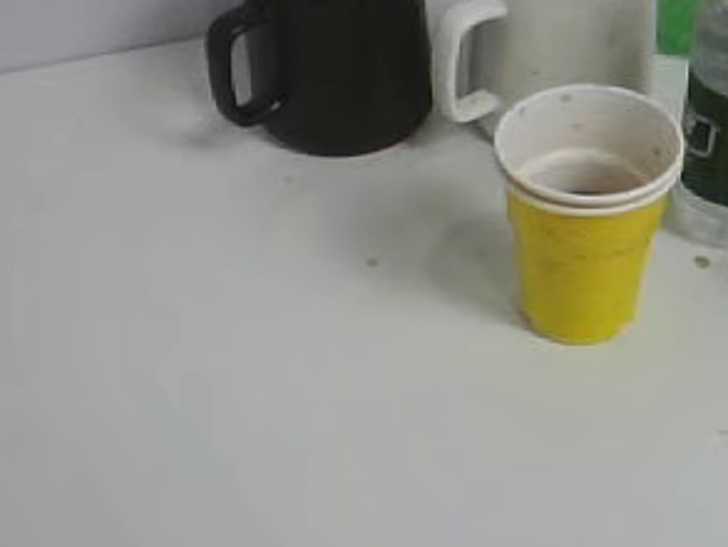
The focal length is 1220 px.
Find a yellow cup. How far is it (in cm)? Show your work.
Location: (592, 155)
Edge pixels: (578, 86), (620, 331)
Size in the image = √((620 − 578)² + (331 − 86)²) = 249 px
Physical size ≈ 9.8 cm
Distance = focal length × physical size ÷ size in the image = 1220 × 9.8 ÷ 249 = 48.0 cm
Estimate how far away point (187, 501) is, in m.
0.447
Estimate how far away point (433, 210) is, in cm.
56.4
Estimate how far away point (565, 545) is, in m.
0.432
